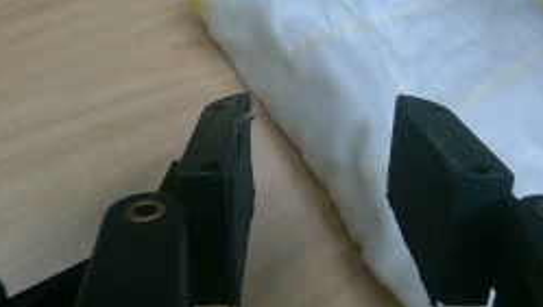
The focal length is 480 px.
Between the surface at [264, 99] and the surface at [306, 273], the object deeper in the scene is the surface at [264, 99].
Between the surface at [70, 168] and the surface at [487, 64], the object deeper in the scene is the surface at [487, 64].
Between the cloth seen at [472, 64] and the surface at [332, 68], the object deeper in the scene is the cloth seen at [472, 64].
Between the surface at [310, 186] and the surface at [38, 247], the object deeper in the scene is the surface at [310, 186].
